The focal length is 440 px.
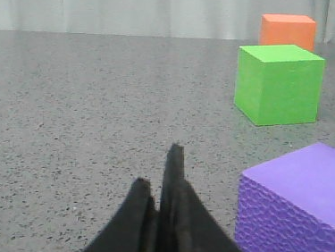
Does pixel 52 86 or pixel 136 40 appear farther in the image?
pixel 136 40

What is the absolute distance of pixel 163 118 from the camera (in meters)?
0.42

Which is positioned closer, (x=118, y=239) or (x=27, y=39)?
(x=118, y=239)

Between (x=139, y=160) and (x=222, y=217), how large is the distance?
91mm

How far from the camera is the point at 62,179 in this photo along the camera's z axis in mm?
311

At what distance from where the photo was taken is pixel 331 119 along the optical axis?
1.408ft

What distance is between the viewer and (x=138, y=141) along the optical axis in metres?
0.37

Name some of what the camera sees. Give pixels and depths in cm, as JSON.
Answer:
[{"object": "purple cube", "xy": [326, 226], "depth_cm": 17.3}]

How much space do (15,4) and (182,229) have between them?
739 millimetres

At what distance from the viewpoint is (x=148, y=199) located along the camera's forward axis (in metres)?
0.11

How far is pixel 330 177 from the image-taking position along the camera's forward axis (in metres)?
0.21

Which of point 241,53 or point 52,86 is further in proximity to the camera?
point 52,86

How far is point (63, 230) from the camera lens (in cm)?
25.9

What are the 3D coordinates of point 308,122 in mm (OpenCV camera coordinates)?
(134, -4, 418)

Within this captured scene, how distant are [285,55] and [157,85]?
6.29 inches

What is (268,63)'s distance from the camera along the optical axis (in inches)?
15.12

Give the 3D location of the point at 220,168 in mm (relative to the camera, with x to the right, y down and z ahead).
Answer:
(40, 32, 332)
